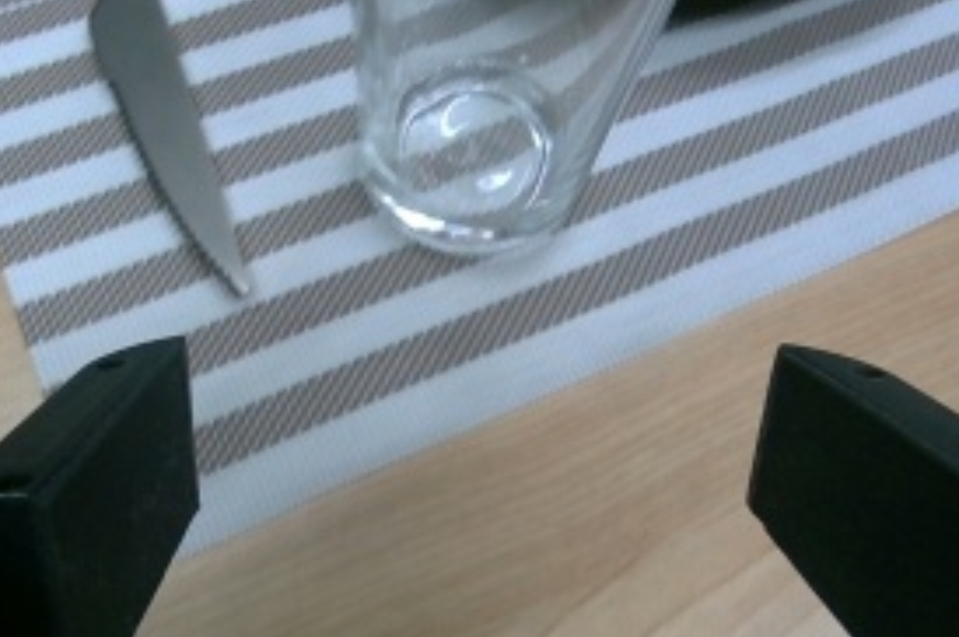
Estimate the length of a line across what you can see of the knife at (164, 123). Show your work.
Physical size ≈ 1.8 cm
Edges: (130, 135), (197, 113)
Size in the image = √((197 − 130)² + (135 − 113)²) = 71 px
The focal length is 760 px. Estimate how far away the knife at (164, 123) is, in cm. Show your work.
Distance from the camera = focal length × physical size / size in the image = 760 × 1.8 / 71 = 19.3 cm
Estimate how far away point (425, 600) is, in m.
0.161
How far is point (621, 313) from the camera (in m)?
0.186
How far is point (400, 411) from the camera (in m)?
0.175
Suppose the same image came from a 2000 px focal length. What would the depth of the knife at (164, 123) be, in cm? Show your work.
Distance from the camera = focal length × physical size / size in the image = 2000 × 1.8 / 71 = 50.7 cm
